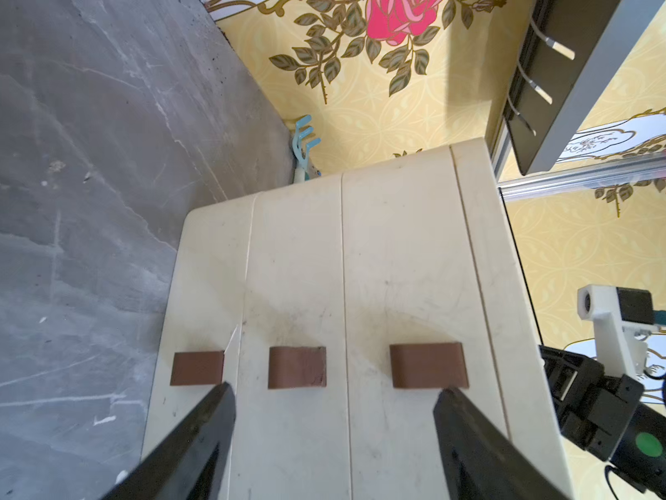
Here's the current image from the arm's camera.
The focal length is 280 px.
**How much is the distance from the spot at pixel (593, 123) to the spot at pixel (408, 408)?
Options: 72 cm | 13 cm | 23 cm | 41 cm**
72 cm

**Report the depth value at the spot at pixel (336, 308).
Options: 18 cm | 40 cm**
18 cm

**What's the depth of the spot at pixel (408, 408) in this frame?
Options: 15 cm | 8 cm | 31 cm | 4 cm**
15 cm

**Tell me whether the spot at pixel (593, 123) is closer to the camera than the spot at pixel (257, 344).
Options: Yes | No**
No

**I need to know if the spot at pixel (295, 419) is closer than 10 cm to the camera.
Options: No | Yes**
No

